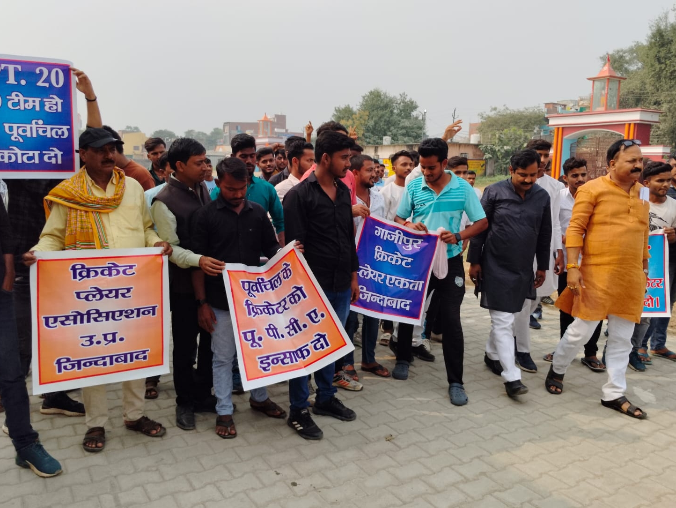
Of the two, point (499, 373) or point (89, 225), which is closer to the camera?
point (89, 225)

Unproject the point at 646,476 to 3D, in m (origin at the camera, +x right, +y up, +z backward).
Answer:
(2.00, -1.44, -3.61)

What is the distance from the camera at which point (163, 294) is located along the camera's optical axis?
3.82 m

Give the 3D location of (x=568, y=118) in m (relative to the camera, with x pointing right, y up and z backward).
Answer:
(11.31, 6.65, -27.04)

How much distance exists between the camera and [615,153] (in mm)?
4597

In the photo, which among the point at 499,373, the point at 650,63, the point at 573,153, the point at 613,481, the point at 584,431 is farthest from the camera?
the point at 650,63

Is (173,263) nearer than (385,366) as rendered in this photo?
Yes

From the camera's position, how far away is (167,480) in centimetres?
334

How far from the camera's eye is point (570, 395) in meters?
4.94

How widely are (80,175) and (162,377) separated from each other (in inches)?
88.5

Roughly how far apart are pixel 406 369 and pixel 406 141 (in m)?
62.9

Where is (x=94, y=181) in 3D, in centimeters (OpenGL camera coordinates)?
(-161, 48, -360)

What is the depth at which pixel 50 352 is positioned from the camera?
137 inches

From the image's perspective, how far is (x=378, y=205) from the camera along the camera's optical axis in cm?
547

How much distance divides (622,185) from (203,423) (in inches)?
152

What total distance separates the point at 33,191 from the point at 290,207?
1957 millimetres

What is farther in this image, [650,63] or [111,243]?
[650,63]

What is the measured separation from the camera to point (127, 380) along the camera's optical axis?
12.3ft

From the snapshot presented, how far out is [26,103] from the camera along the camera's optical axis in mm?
3878

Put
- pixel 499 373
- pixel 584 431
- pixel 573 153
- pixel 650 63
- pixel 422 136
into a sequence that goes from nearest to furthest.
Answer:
pixel 584 431 → pixel 499 373 → pixel 573 153 → pixel 650 63 → pixel 422 136

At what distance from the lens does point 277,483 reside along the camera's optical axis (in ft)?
11.0

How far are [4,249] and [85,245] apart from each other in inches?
18.2

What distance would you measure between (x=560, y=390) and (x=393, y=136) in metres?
64.5
